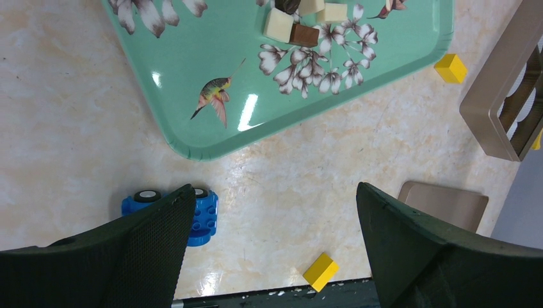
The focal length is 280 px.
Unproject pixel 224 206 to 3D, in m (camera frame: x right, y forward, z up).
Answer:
(-0.062, 0.335, -0.064)

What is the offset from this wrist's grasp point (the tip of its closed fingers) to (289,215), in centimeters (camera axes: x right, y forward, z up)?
(1.9, 23.8, -6.7)

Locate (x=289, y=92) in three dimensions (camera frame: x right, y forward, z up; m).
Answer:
(0.015, 0.330, 0.074)

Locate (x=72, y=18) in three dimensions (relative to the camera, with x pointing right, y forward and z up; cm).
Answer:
(-16.5, 22.2, 11.0)

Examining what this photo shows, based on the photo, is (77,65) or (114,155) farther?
(114,155)

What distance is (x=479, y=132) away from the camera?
54.3 cm

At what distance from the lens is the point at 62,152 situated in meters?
0.243

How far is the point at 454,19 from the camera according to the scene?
44.3cm

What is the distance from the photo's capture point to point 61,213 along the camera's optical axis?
0.837 feet

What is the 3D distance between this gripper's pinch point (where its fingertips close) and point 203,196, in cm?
16.6

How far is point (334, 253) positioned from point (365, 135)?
0.199m

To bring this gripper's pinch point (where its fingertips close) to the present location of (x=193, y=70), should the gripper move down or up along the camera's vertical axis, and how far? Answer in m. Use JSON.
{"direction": "up", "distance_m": 0.101}

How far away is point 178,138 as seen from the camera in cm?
28.3

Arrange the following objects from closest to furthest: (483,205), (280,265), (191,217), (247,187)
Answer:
(191,217), (247,187), (280,265), (483,205)

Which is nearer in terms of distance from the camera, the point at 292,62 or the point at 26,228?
the point at 26,228

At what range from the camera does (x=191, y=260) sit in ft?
1.090

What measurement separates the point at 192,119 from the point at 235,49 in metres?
0.085

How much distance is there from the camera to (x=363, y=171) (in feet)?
1.425

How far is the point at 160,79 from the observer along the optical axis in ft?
0.856

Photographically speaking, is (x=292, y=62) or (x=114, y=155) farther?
(x=292, y=62)

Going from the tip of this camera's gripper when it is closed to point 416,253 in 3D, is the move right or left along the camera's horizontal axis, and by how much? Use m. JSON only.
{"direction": "right", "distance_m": 0.043}

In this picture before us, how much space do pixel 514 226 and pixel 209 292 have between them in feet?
2.720

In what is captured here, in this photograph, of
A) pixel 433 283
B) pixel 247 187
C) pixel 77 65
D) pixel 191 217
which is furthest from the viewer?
pixel 247 187

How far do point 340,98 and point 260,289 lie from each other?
29.0cm

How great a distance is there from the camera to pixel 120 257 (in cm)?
7.7

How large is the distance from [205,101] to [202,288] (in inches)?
9.27

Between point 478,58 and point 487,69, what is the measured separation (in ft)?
0.092
